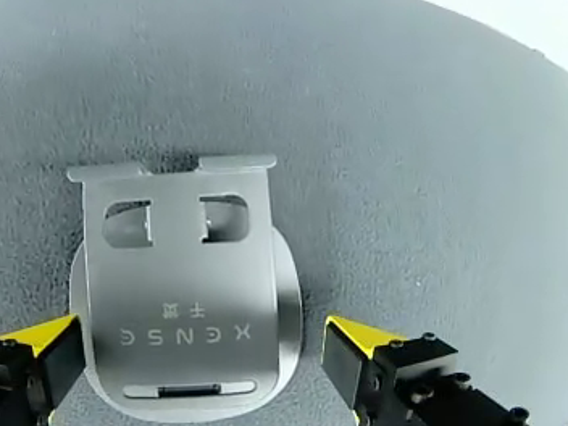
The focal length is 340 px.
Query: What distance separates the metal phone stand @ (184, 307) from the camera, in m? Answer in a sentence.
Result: In camera coordinates, the metal phone stand @ (184, 307) has a depth of 0.097 m.
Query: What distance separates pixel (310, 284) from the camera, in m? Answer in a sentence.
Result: In camera coordinates, pixel (310, 284) has a depth of 0.125 m.
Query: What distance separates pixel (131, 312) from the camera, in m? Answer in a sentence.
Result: In camera coordinates, pixel (131, 312) has a depth of 0.093 m.
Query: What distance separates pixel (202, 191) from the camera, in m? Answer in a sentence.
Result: In camera coordinates, pixel (202, 191) has a depth of 0.101 m.
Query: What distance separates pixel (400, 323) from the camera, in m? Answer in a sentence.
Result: In camera coordinates, pixel (400, 323) has a depth of 0.133 m.
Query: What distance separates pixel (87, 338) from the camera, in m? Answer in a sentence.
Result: In camera coordinates, pixel (87, 338) has a depth of 0.100 m.
